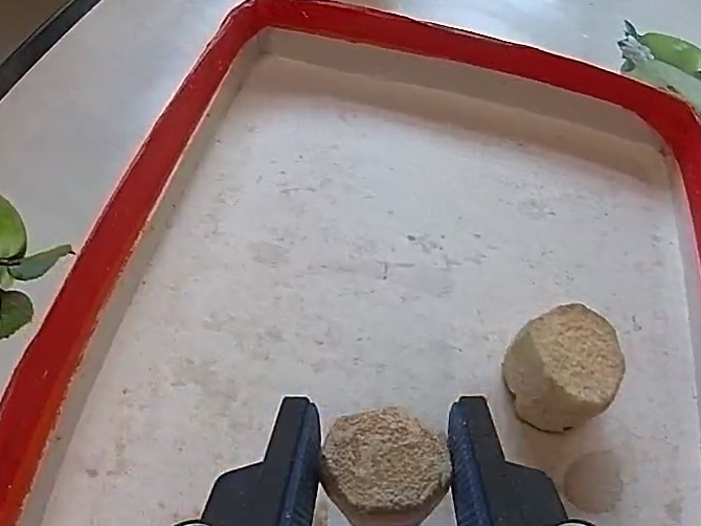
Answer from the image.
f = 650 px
### With the gripper opened to 5 centimetres, will the beige hexagonal chunk at [561, 368] fit between the fingers? Reply YES or NO.
YES.

### depth from camera for the beige hexagonal chunk at [561, 368]
Give it in centimetres.
Around 17.0 centimetres.

